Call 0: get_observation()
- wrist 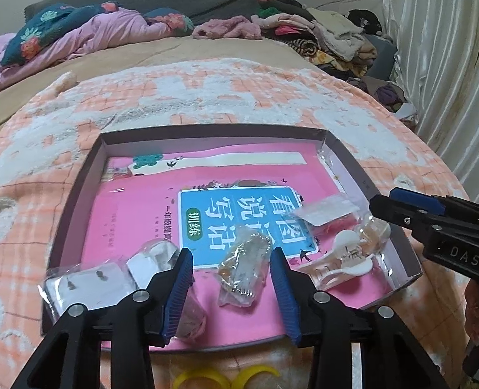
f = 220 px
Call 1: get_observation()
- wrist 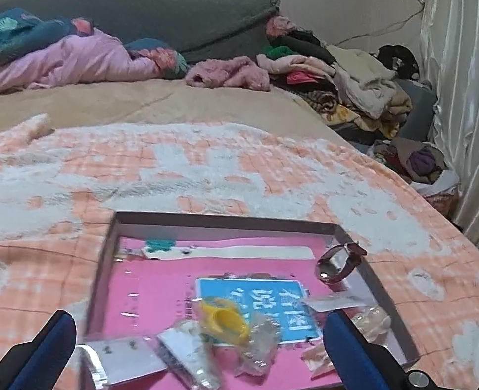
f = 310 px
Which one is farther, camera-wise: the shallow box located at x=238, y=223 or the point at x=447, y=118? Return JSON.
{"estimate": "point at x=447, y=118"}
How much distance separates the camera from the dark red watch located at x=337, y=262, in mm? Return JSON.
{"estimate_mm": 371}
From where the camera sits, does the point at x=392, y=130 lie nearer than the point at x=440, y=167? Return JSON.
{"estimate": false}
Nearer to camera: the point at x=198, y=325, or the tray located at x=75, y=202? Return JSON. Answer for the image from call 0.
{"estimate": "point at x=198, y=325"}
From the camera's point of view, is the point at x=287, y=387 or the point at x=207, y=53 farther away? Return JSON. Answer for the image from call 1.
{"estimate": "point at x=207, y=53"}
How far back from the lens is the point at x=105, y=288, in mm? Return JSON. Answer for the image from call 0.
{"estimate_mm": 127}
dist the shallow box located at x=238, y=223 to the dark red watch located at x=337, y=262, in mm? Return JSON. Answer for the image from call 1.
{"estimate_mm": 138}
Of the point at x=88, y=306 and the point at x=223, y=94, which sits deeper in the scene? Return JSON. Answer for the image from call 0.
{"estimate": "point at x=223, y=94"}
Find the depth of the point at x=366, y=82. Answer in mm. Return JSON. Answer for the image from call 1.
{"estimate_mm": 1615}
